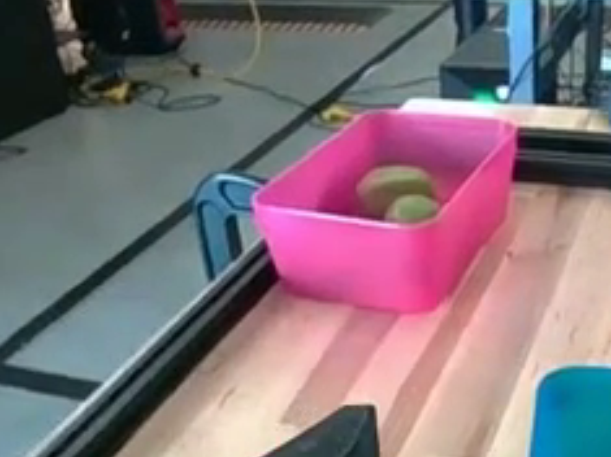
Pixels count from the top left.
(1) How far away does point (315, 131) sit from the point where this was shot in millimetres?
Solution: about 3429 millimeters
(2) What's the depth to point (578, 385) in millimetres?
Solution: about 344 millimeters
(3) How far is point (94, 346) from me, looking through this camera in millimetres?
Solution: about 2238 millimeters
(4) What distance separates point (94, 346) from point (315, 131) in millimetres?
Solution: about 1483 millimeters
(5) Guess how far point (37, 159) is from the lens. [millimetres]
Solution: about 3531 millimeters
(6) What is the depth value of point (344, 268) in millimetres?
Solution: about 528 millimeters
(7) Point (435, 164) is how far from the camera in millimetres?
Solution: about 656 millimeters
